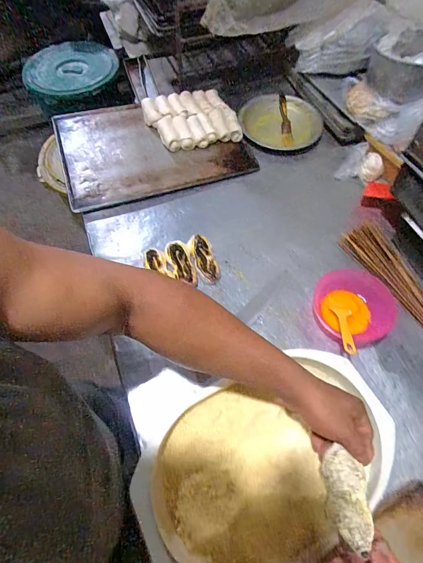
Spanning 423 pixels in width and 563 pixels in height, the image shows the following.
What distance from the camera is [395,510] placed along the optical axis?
449 mm

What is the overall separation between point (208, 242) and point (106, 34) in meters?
1.319

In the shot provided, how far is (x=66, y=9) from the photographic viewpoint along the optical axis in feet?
4.699

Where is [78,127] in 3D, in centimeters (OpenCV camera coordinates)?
(-34.7, -40.2, 82.3)

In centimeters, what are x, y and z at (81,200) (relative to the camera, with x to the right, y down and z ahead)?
(-29.2, -18.4, 71.3)

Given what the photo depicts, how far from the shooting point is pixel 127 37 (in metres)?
1.225

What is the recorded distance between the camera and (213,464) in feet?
1.537

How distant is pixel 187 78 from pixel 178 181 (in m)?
0.504

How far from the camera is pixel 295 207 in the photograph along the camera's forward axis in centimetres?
73.7

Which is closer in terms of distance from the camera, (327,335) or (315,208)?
(327,335)

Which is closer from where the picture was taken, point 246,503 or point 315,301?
point 246,503

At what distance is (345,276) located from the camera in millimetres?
617

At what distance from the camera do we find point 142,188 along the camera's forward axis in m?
0.741

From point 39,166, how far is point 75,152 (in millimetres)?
531

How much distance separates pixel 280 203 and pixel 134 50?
1.056 m

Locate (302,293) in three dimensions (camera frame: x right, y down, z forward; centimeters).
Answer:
(18.0, 2.4, 62.4)

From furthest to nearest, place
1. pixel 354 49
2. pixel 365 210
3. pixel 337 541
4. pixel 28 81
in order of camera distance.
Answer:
pixel 28 81 > pixel 354 49 > pixel 365 210 > pixel 337 541

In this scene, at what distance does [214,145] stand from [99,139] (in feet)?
0.989

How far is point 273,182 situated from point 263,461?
0.601 metres

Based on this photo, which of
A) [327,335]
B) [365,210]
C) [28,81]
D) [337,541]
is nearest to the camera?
[337,541]

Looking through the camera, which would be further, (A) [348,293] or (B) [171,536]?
(A) [348,293]

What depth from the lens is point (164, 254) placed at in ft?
2.105

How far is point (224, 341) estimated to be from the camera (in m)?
0.369
